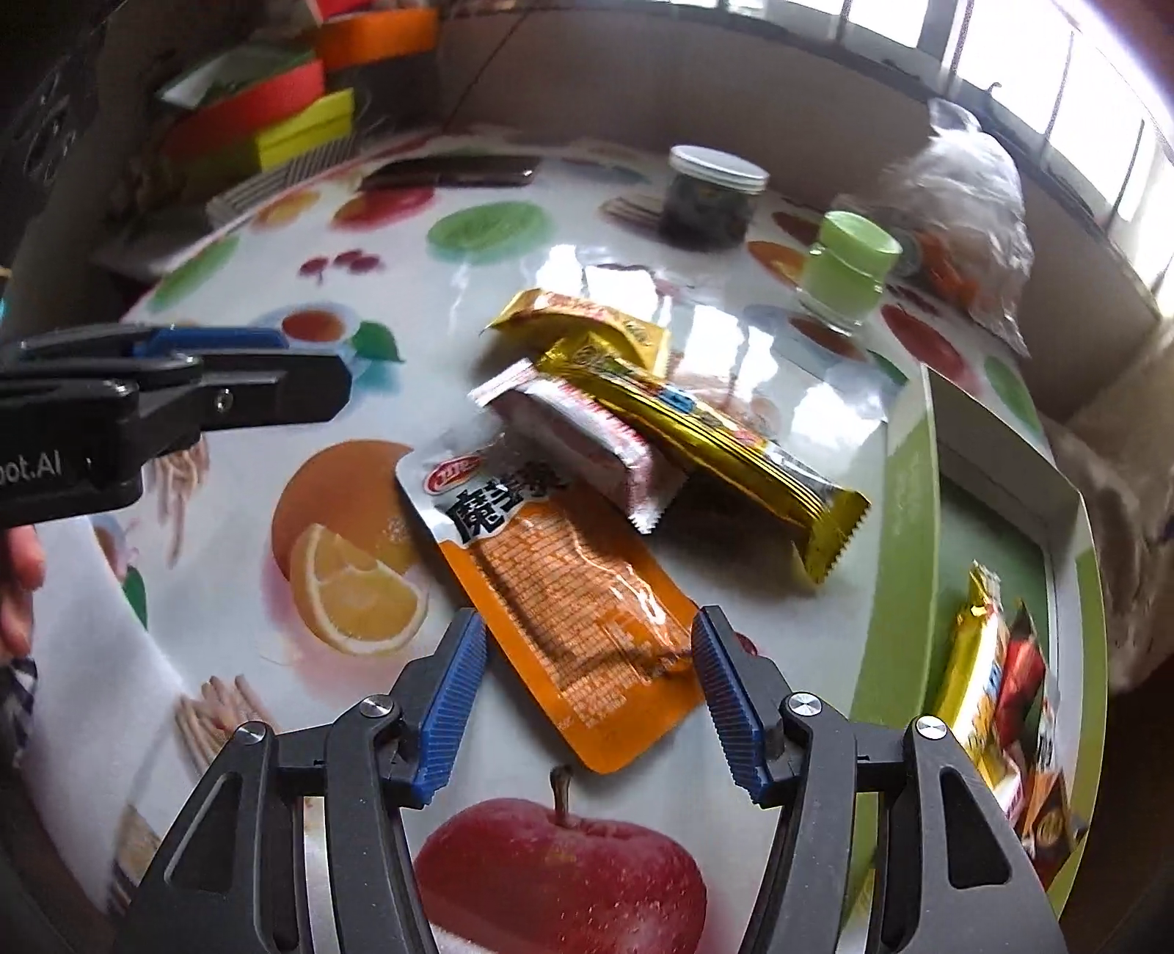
[request] Looking at the orange snack pouch at [569, 591], how wide is it? A rough figure will do.
[reply] 0.05 m
[request] What depth would a depth sensor at the camera report for the orange snack pouch at [569, 591]? A rough figure will do.
[reply] 0.12 m
[request] Which sits closer to the camera, the gold-wrapped snack at [706, 439] or the yellow packet at [540, 316], in this frame?
[reply] the gold-wrapped snack
